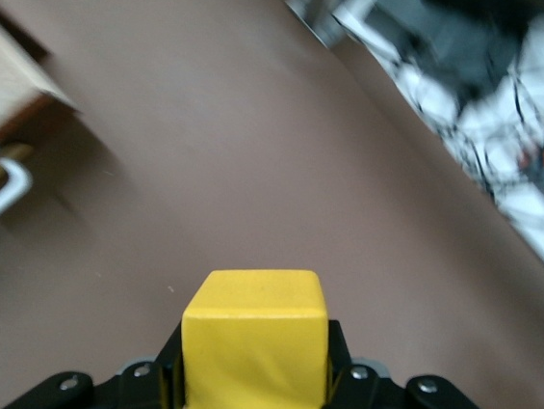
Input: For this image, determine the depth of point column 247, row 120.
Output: approximately 56.2 centimeters
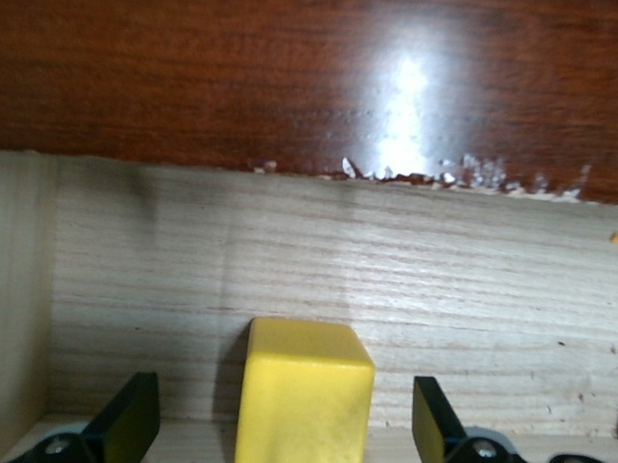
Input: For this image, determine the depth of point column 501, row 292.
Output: approximately 22.0 centimeters
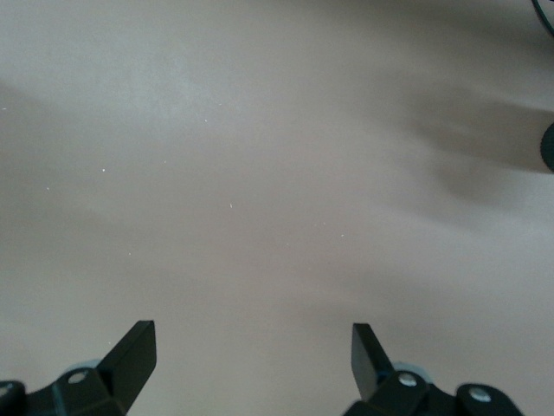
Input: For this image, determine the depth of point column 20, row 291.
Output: approximately 59.0 centimeters
